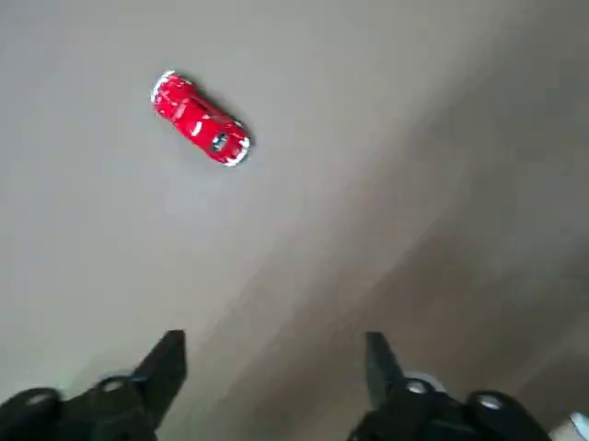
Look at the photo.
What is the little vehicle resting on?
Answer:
A plain, light greyish surface
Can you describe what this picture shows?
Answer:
A small red toy car sits on a plain greyish surface, with the two black jaws of a gripper visible at the bottom and a soft shadow on the right.
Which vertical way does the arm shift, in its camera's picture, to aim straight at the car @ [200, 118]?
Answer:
up
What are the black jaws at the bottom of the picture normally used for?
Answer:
They are normally used for gripping and picking up objects.
